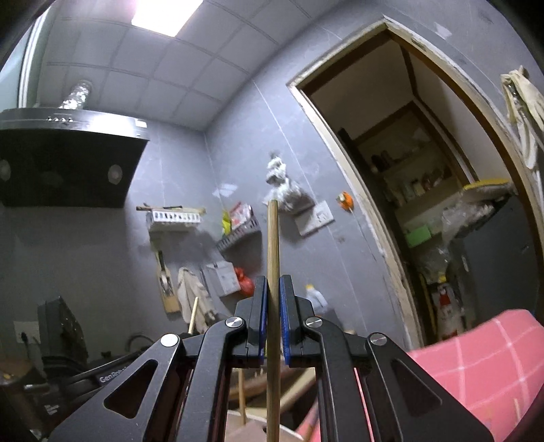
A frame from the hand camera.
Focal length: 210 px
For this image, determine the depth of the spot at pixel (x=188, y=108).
Around 125.6 cm.
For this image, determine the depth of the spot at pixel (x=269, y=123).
Around 105.6 cm.
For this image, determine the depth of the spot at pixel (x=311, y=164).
Around 89.5 cm.
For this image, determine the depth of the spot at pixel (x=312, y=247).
Around 89.0 cm.
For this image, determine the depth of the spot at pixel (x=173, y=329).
Around 75.9 cm.
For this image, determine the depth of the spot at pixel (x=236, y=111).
Around 125.2 cm.
